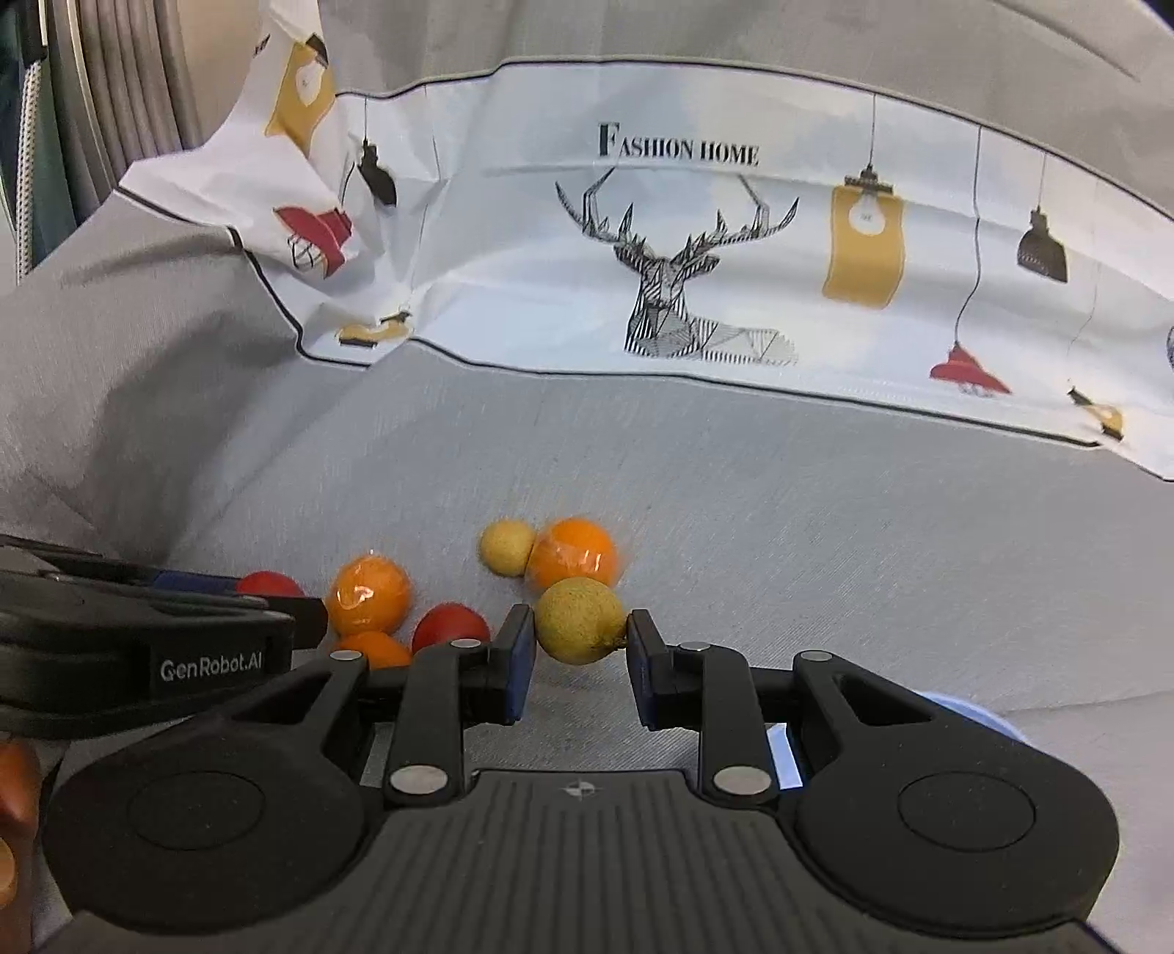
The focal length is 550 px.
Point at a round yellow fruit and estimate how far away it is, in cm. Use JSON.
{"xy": [577, 614], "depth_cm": 13.7}
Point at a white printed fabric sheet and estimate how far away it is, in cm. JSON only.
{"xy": [613, 216], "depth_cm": 40.3}
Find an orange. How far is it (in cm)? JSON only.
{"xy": [368, 594], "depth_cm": 21.6}
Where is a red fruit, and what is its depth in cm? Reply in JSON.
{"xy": [450, 621], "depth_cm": 21.4}
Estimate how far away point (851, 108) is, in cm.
30.7
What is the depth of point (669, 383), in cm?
34.2
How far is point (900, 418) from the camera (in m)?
0.318
